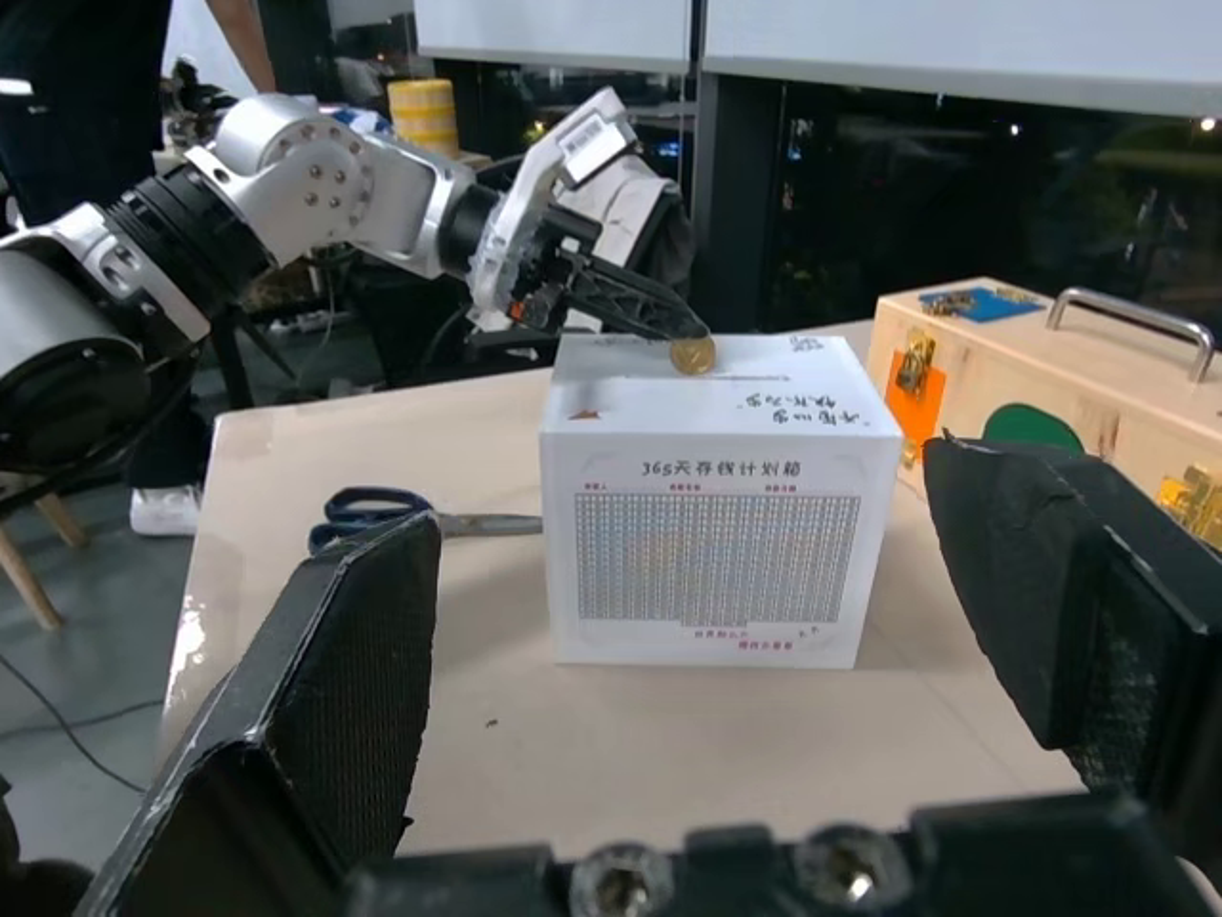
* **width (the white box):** 16.0 cm
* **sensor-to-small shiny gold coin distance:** 39.1 cm
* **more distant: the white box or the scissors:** the scissors
